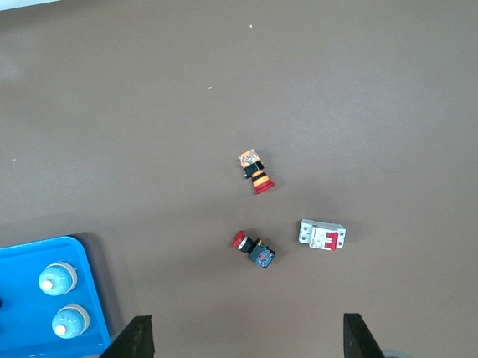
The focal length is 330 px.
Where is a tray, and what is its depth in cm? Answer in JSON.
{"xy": [21, 352], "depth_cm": 67.7}
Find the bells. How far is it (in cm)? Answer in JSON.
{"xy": [55, 278], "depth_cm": 60.2}
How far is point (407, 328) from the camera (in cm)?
62.9
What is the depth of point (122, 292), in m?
0.649
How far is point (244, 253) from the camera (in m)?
0.625
